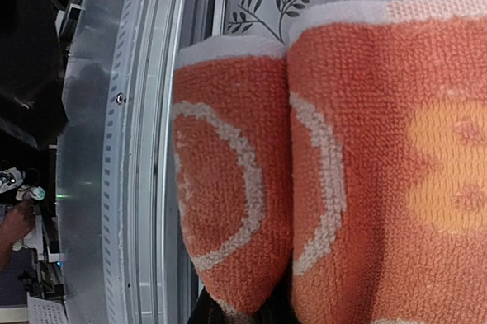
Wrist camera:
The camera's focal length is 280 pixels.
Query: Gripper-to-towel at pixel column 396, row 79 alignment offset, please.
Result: 3.5 cm to the right, 7.7 cm up
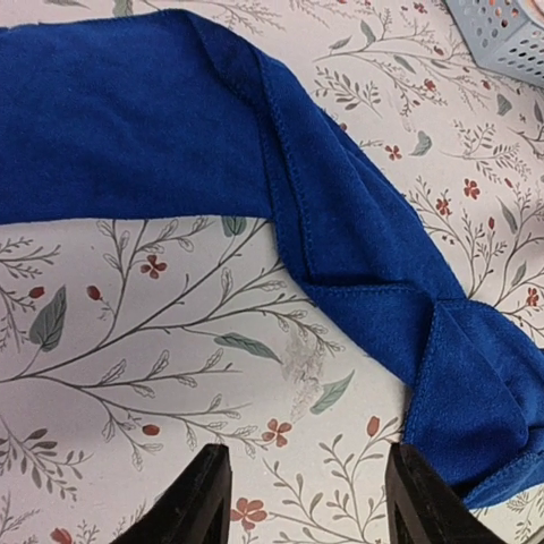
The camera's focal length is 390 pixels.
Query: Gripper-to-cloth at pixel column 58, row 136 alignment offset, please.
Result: 13.6 cm to the left, 7.7 cm up
